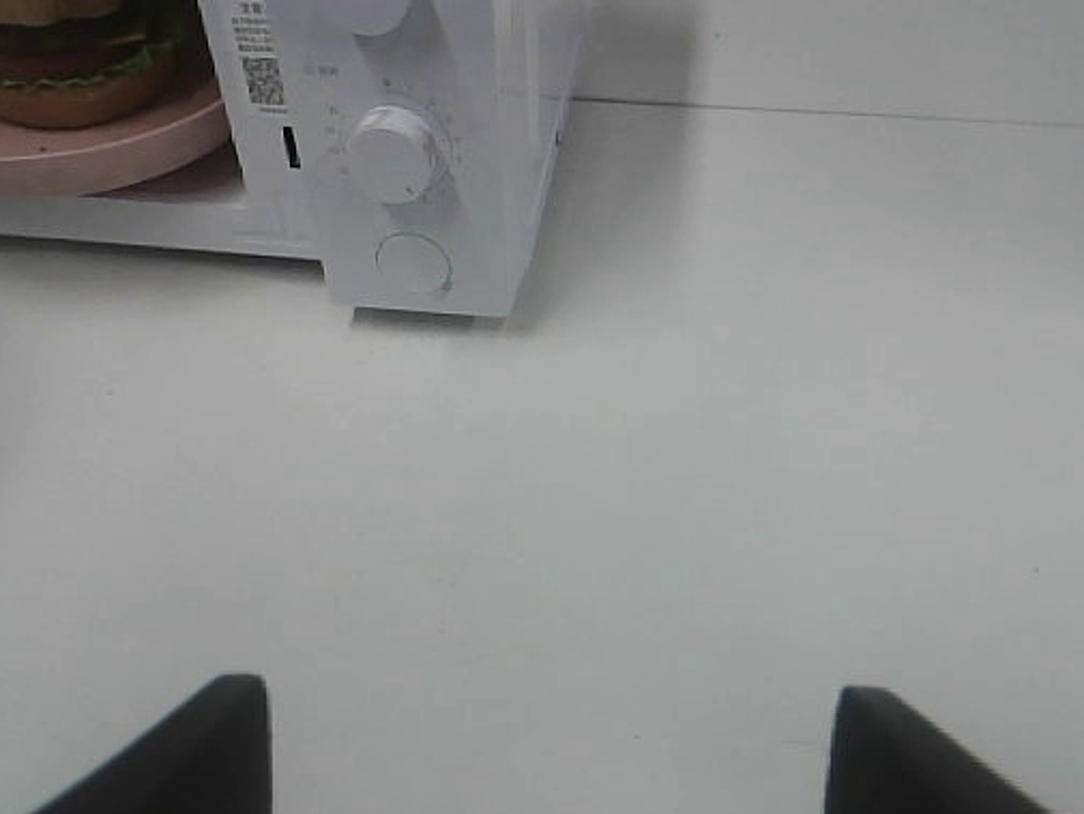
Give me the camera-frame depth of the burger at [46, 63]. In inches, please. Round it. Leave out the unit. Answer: 18
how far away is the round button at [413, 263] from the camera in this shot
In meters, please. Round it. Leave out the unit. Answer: 0.49
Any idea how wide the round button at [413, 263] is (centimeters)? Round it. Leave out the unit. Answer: 3
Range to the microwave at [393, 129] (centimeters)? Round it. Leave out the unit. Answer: 43
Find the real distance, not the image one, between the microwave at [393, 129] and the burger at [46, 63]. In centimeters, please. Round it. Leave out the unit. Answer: 17
